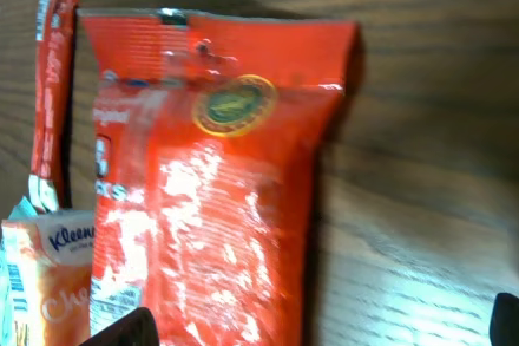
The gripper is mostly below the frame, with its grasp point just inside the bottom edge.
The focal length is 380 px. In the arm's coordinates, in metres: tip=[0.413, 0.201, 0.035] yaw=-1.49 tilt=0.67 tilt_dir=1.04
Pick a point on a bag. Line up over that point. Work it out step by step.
Bag: pixel (217, 100)
Going straight down, the gripper lands at: (384, 289)
Gap right in the picture ≈ -0.049 m
Gap up in the picture ≈ 0.064 m
Picture right, in the arm's axes = (cos(yaw), sin(yaw)) = (cos(-1.49), sin(-1.49)) = (0.081, -0.997)
Picture up, in the arm's axes = (-sin(yaw), cos(yaw)) = (0.997, 0.081)
Move = gap right × picture right + gap up × picture up = -0.049 × (0.081, -0.997) + 0.064 × (0.997, 0.081) = (0.060, 0.054) m
Target = tip + move = (0.413, 0.201) + (0.060, 0.054) = (0.473, 0.255) m
Length of the move = √(0.060² + 0.054²) = 0.081 m
Lined up before moving (within 0.02 m)? 0.081 ≥ 0.02, so no
